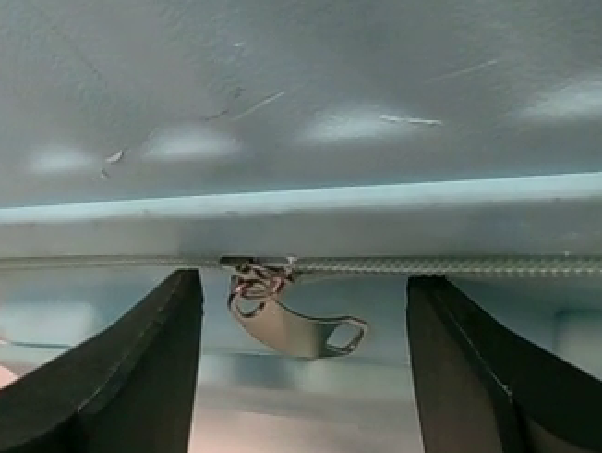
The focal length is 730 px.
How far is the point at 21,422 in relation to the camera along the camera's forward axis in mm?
78

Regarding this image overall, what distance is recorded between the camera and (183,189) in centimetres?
15.1

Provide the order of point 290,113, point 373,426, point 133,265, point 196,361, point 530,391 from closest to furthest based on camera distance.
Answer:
1. point 530,391
2. point 290,113
3. point 196,361
4. point 133,265
5. point 373,426

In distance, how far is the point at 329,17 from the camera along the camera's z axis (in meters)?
0.093

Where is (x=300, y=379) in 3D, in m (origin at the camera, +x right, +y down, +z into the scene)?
(-0.001, 0.043, 0.211)

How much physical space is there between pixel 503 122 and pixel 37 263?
148mm

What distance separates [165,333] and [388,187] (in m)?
0.046

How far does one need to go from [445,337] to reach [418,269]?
3.4cm

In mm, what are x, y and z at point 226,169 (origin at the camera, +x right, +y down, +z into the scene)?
(-14, -11, 138)

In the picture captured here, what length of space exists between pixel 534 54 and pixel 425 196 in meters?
0.040

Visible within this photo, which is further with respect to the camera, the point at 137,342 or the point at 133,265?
the point at 133,265

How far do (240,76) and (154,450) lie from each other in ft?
0.184

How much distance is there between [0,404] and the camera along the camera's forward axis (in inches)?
3.36

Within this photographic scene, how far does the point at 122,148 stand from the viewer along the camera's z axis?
141mm

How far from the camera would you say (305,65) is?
0.339 ft

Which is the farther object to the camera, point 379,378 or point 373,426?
point 373,426

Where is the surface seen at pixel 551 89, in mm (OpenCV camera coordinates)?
(34, -19, 96)

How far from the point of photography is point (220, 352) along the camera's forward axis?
22.1cm

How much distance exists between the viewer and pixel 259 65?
0.347 feet

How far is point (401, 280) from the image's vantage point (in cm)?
15.5

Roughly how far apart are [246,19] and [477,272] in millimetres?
71

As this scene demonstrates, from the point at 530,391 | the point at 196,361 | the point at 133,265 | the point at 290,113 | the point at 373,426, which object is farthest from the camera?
the point at 373,426

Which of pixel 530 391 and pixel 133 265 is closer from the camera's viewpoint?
pixel 530 391
